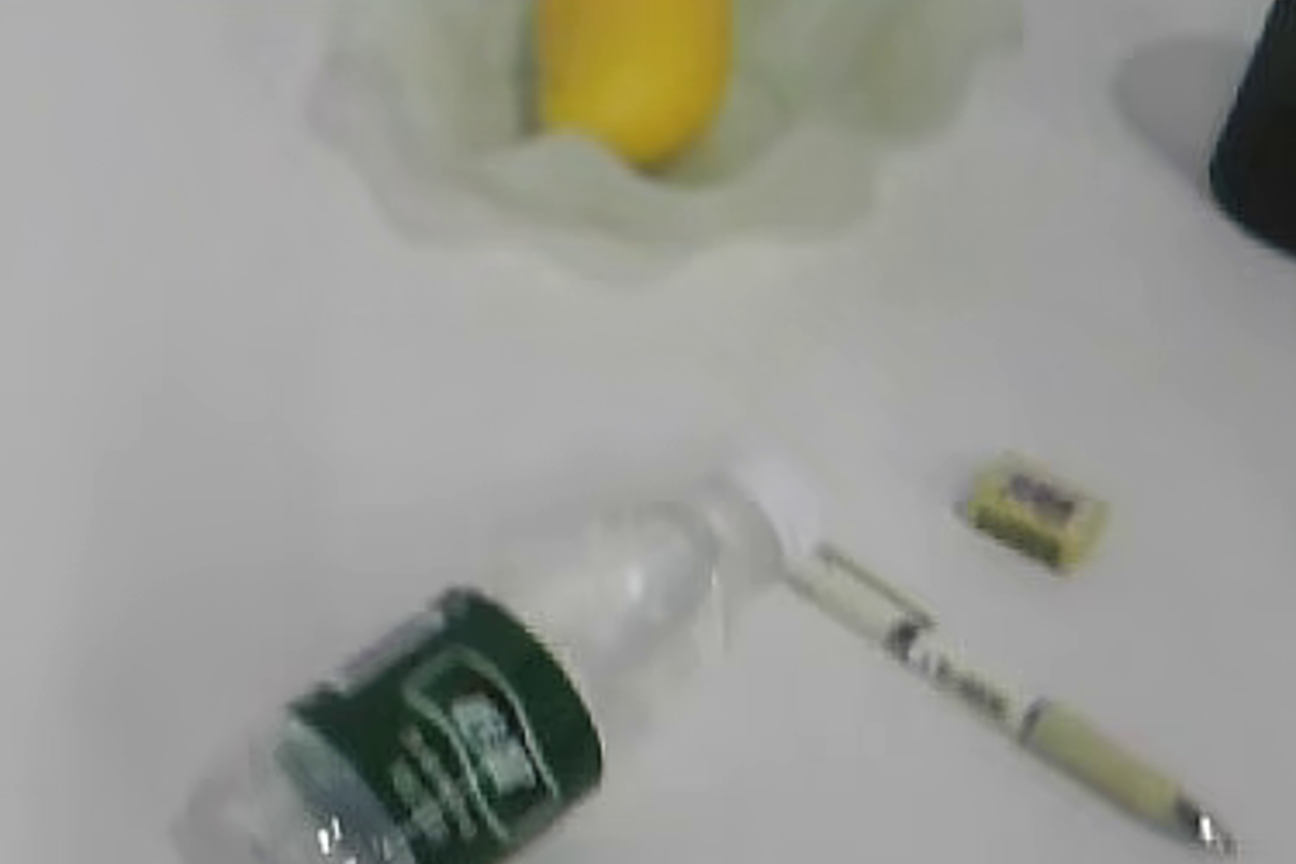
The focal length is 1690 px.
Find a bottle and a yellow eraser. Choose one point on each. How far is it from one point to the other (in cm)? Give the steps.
Bottle: at (457, 737), depth ≈ 36.8 cm
Yellow eraser: at (1028, 509), depth ≈ 46.6 cm
Difference across the image ≈ 16.5 cm
Depth difference = 46.6 - 36.8 = 9.8 cm
Straight-line distance = √(difference across the image² + depth difference²) = √(16.5² + 9.8²) = 19.2 cm
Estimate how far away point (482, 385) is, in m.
0.514
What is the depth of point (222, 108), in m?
0.600
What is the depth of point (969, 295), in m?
0.536
